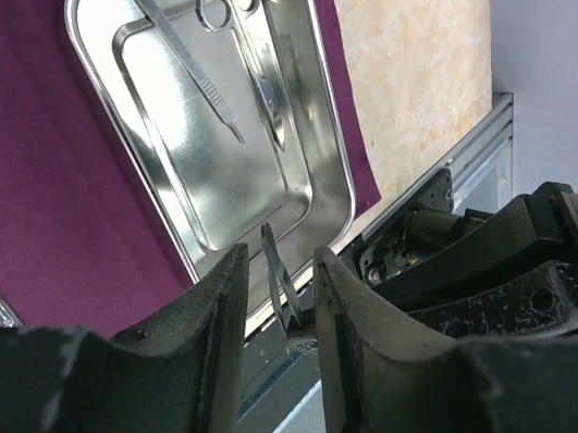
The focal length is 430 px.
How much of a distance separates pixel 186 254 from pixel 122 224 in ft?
0.148

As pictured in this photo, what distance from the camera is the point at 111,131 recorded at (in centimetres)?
24.8

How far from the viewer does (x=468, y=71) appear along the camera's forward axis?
550 mm

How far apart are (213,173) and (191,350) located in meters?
0.257

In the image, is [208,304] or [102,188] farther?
[102,188]

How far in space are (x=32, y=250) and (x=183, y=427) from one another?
21.9cm

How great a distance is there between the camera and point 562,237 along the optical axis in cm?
14.7

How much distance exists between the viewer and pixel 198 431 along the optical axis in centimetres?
6.8

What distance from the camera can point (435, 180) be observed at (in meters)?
0.540

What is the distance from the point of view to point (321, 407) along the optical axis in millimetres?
482

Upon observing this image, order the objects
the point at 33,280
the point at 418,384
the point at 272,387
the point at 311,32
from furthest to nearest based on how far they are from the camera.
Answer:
the point at 272,387 > the point at 311,32 > the point at 33,280 > the point at 418,384

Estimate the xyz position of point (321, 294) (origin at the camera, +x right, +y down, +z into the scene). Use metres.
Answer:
(0.008, 0.020, 0.111)

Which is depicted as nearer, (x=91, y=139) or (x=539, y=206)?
(x=539, y=206)

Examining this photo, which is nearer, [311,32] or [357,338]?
[357,338]

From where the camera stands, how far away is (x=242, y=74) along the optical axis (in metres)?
0.306

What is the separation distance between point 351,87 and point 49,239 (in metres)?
0.281

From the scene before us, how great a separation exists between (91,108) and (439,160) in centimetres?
43.5

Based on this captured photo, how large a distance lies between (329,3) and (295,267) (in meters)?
0.224

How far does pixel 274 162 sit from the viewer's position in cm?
34.9

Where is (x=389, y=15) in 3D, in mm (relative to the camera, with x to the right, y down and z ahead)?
(98, -198, 412)

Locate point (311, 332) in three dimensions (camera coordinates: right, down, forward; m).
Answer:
(0.010, 0.052, 0.194)

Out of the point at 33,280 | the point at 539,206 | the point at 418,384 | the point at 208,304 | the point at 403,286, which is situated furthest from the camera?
the point at 33,280

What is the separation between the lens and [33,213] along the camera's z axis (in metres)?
0.233
